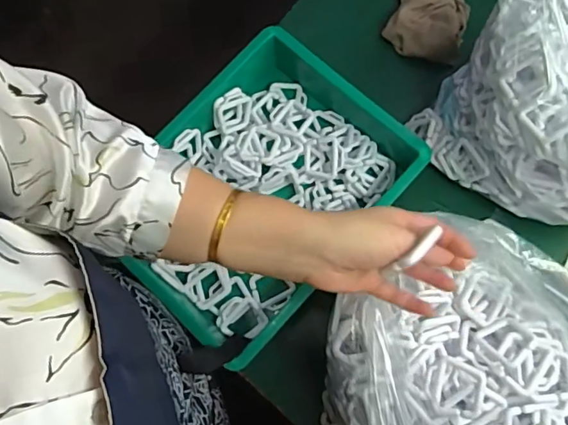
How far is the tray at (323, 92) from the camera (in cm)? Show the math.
Edges: (353, 85), (160, 301)
True size ~ 36.1 cm
Size in the image = sqrt((353 - 160)**2 + (301 - 85)**2) = 290 px
Focal length ~ 510 px
Distance = focal length * true size / size in the image = 510 * 36.1 / 290 = 63.5 cm
